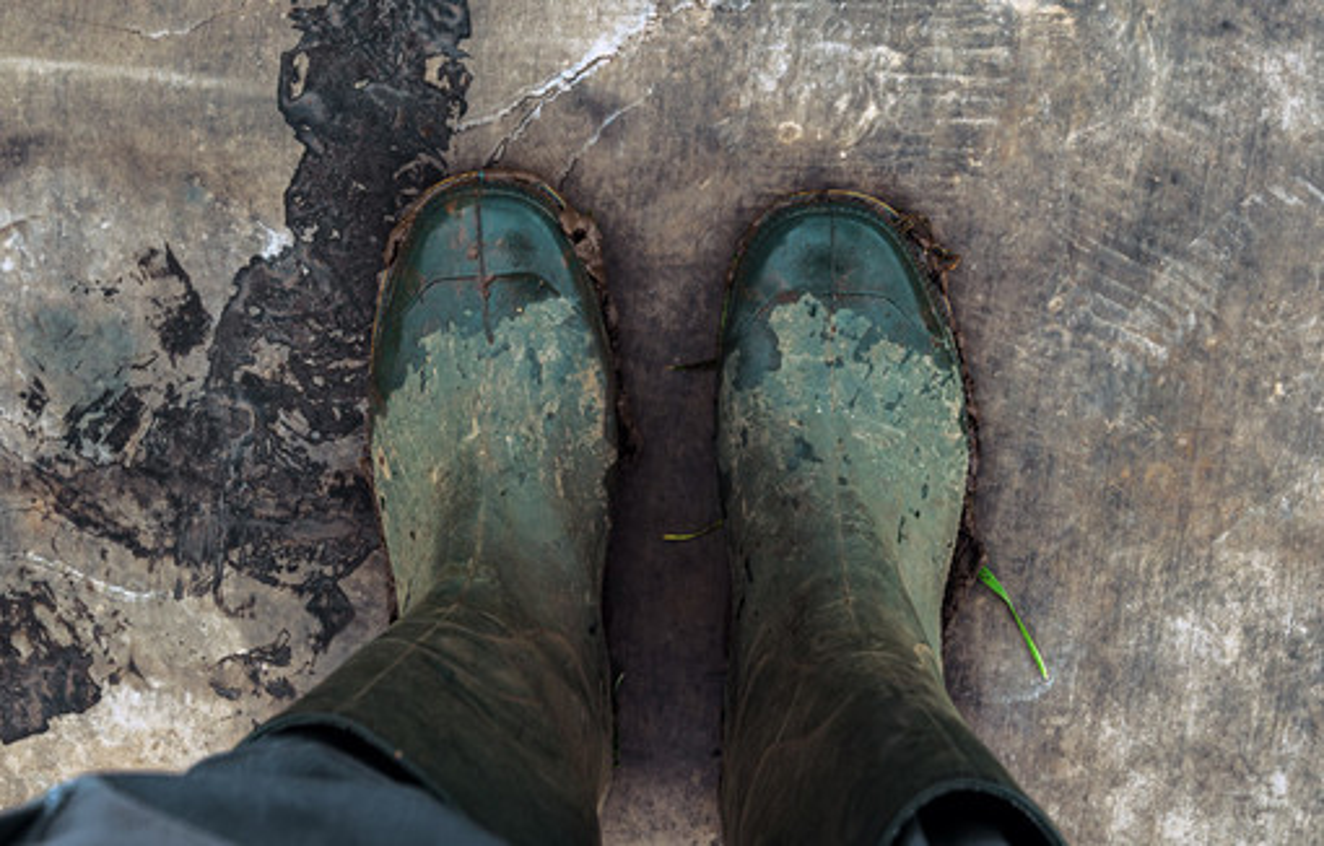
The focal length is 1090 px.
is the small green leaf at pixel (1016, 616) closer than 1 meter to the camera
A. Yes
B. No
A. Yes
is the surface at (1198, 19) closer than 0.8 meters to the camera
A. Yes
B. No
A. Yes
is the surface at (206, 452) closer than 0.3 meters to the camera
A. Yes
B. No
B. No
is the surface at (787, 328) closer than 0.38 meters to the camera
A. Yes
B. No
B. No
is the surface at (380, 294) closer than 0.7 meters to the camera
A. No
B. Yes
B. Yes
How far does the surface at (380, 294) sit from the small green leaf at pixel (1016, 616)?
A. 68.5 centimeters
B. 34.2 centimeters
B. 34.2 centimeters
